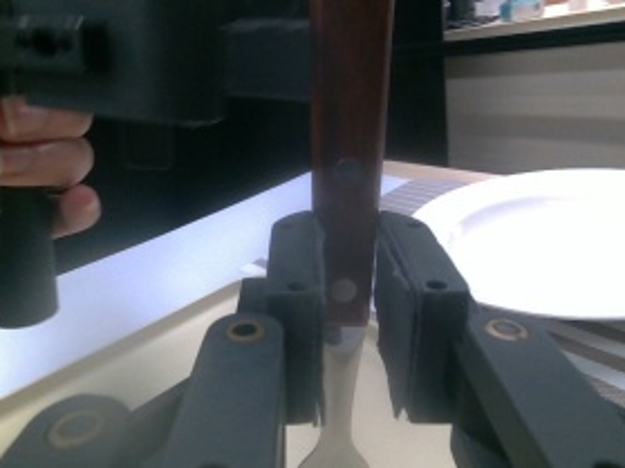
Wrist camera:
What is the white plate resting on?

The white plate is on a striped grey and white surface.

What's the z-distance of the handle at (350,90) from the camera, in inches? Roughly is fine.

3 in

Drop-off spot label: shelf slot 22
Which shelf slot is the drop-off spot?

Slot 22

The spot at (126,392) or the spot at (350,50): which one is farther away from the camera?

the spot at (126,392)

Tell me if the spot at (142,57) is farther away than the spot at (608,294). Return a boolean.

false

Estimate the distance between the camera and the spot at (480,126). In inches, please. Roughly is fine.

65 in

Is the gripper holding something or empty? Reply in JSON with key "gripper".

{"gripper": "holding something"}

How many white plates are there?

One plate

